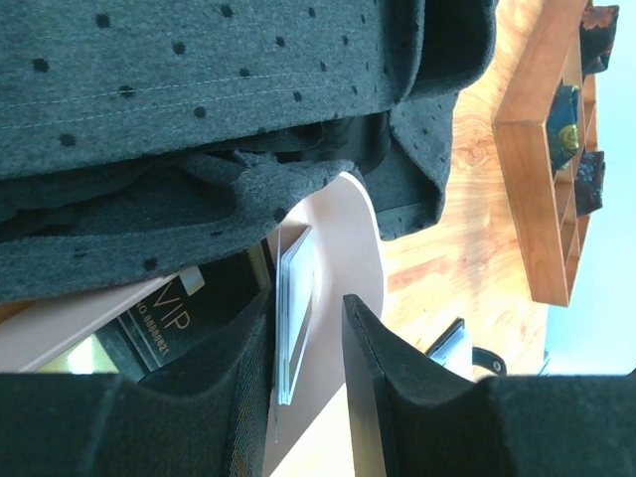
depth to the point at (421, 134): 28.4 cm
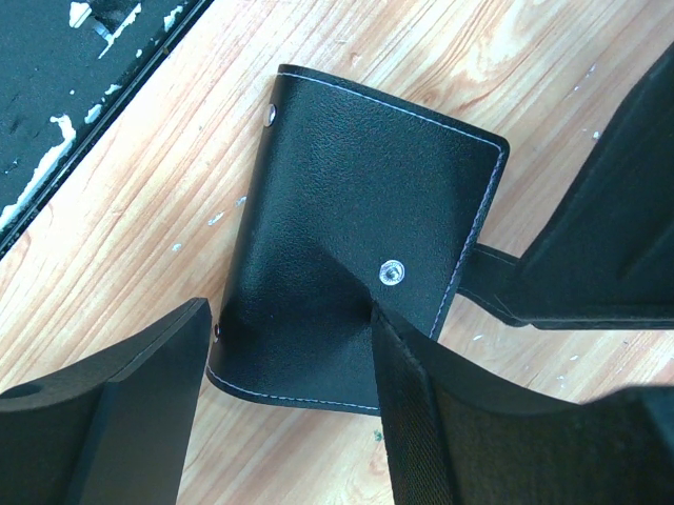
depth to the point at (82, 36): 12.8 cm
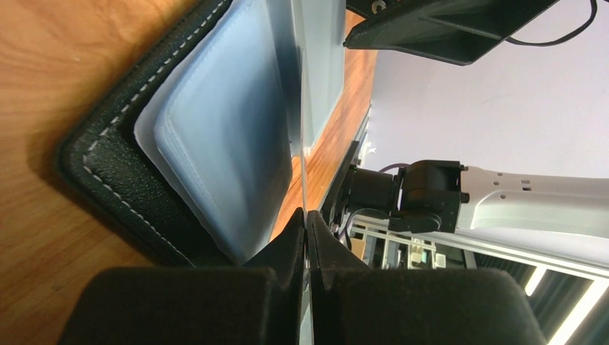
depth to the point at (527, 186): 34.6 cm
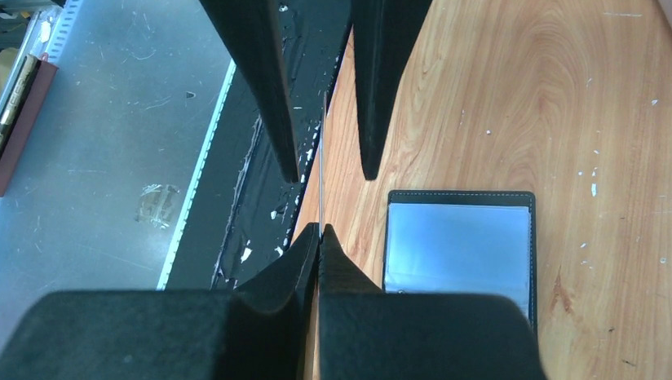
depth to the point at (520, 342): 3.1 cm
